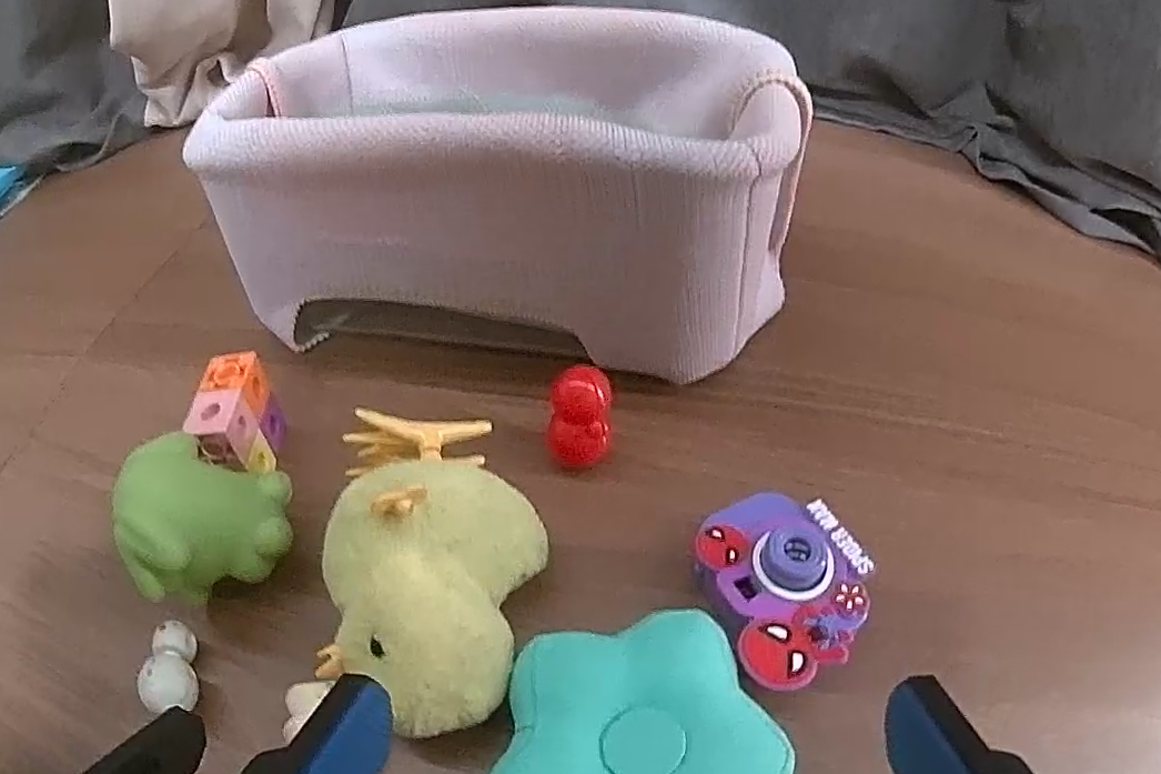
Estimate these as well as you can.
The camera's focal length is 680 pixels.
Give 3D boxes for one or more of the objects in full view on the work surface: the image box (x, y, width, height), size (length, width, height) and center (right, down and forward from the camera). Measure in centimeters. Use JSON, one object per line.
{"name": "green plush toy", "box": [112, 432, 180, 172], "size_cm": [5.3, 4.5, 5.0], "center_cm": [-11.8, 4.4, 19.2]}
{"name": "purple toy camera", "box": [694, 492, 180, 198], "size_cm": [5.8, 5.0, 2.6], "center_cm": [6.1, 5.9, 18.8]}
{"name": "red plastic toy", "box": [546, 364, 67, 106], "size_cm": [2.0, 1.9, 3.3], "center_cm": [-0.1, 1.4, 23.2]}

